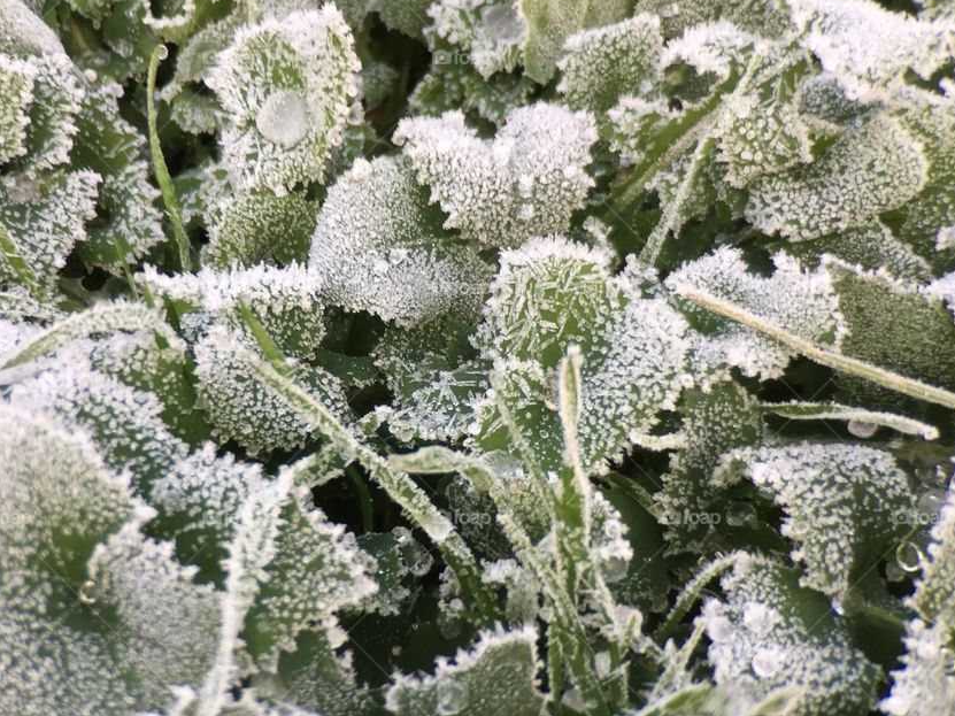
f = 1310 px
The plant stem at pixel (x=164, y=172): how much farther than the frosty leaf at pixel (x=37, y=595)? Roughly is fine. Tell me briefly. -> About 3cm.
How much is the distance from the plant stem at pixel (x=164, y=172) to the frosty leaf at pixel (x=37, y=595)? Roughly is fine. Tell me briefly. -> Roughly 6cm.
From the camera, how far is the surface at (x=317, y=571)? Roughly is fine. Tell me briefly. -> About 14cm from the camera.
How far away from the viewer does the surface at (x=55, y=163) sit? Roughly is fine. Answer in a sentence. -> Its depth is about 17cm.
Work out how far the surface at (x=286, y=72) is from the camera's viewpoint. Roughly is fine. Tell me briefly. -> Approximately 17cm.
Is the gap between the camera and the surface at (x=885, y=537) smaller than 30cm? (yes/no) -> Yes.
Kindly provide the distance between the surface at (x=286, y=72) and the surface at (x=55, y=163). Roughly is fine. Tell me briefly. -> Estimated: 3cm.
